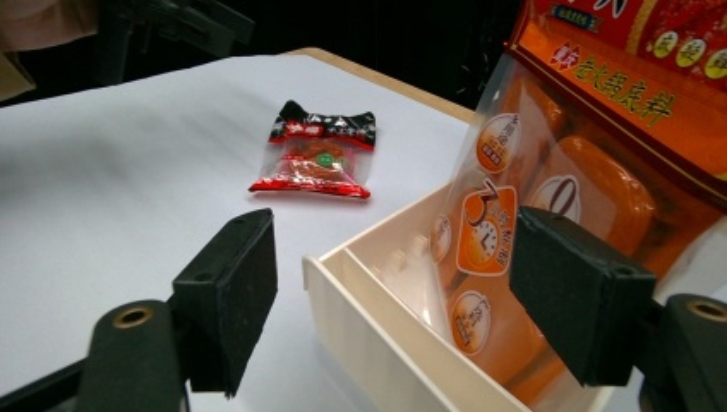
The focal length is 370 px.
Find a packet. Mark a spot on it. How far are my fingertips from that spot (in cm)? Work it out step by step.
Where the fingertips would meet: pixel (392, 227), depth ≈ 11.2 cm
Packet: pixel (319, 143), depth ≈ 39.0 cm
Ahead = object depth - fingertip depth = 39.0 - 11.2 = 27.8 cm
Right of the fingertips ≈ -5.4 cm
Down from the fingertips ≈ -7.2 cm
Distance = √(ahead² + right² + down²) = √(27.8² + (-5.4)² + (-7.2)²) = 29.2 cm
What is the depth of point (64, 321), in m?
0.243
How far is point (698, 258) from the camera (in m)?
0.119
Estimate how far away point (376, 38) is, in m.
1.590
